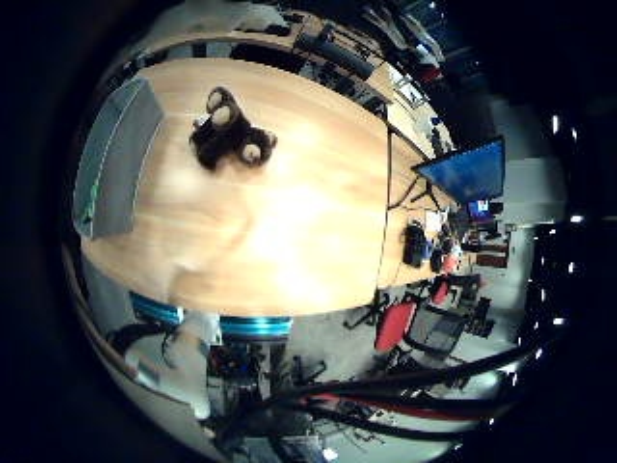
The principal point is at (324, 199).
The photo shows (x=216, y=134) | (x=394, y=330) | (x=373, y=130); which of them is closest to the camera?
(x=216, y=134)

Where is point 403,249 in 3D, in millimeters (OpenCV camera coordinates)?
(395, 179, 631)

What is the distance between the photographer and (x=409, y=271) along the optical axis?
66.0 cm

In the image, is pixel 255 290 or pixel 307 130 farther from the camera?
pixel 307 130

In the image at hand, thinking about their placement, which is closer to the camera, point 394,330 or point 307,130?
point 307,130

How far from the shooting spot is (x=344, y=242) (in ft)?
1.39

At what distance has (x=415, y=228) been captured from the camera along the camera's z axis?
0.61 meters

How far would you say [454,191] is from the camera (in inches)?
25.09

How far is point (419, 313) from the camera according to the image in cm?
189.2

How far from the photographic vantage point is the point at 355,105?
18.93 inches

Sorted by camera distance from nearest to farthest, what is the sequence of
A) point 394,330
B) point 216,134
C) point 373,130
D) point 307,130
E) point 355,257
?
point 216,134 < point 307,130 < point 355,257 < point 373,130 < point 394,330

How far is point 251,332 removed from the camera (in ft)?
1.14

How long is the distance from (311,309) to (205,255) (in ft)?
1.03

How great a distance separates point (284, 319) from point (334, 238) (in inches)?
12.38

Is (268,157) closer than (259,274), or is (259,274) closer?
(268,157)

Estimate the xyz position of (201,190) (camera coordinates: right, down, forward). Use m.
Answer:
(-0.274, -0.052, 0.264)

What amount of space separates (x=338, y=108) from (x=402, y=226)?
57.0 centimetres

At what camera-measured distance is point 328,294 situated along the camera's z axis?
39.3 cm

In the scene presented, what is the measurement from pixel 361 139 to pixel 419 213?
0.54 m

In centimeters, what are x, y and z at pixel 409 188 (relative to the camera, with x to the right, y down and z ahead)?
(45.0, -12.7, 66.8)

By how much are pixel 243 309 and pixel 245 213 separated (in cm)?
24.1

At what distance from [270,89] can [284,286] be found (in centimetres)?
56.4

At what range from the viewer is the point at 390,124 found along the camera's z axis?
64.2 centimetres
